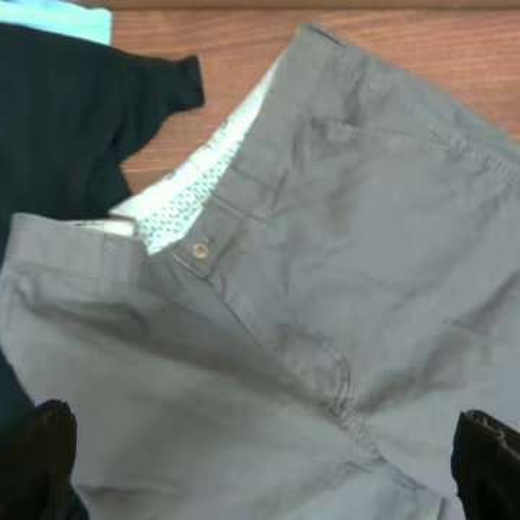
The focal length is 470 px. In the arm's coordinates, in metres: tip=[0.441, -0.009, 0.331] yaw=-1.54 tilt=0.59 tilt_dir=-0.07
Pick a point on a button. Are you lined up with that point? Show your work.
Button: at (200, 250)
Where the gripper would land: (242, 347)
Error right in the picture ≈ -0.040 m
Error up in the picture ≈ 0.089 m
Picture right, in the arm's axes = (cos(yaw), sin(yaw)) = (cos(-1.54), sin(-1.54)) = (0.031, -1.000)
Picture up, in the arm's axes = (-sin(yaw), cos(yaw)) = (1.000, 0.031)
Move = error right × picture right + error up × picture up = -0.040 × (0.031, -1.000) + 0.089 × (1.000, 0.031) = (0.088, 0.043) m
Goal = tip + move = (0.441, -0.009) + (0.088, 0.043) = (0.529, 0.034) m
Distance to move = √(0.088² + 0.043²) = 0.098 m
Lined up (within 0.02 m)? 0.098 ≥ 0.02, so no
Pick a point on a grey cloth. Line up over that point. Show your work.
Grey cloth: at (396, 286)
Where the gripper would land: (242, 347)
Error right in the picture ≈ 0.146 m
Error up in the picture ≈ 0.059 m
Picture right, in the arm's axes = (cos(yaw), sin(yaw)) = (cos(-1.54), sin(-1.54)) = (0.031, -1.000)
Picture up, in the arm's axes = (-sin(yaw), cos(yaw)) = (1.000, 0.031)
Move = error right × picture right + error up × picture up = 0.146 × (0.031, -1.000) + 0.059 × (1.000, 0.031) = (0.064, -0.144) m
Goal = tip + move = (0.441, -0.009) + (0.064, -0.144) = (0.505, -0.153) m
Distance to move = √(0.064² + (-0.144)²) = 0.158 m
Lined up to begin with (within 0.02 m)? 0.158 ≥ 0.02, so no
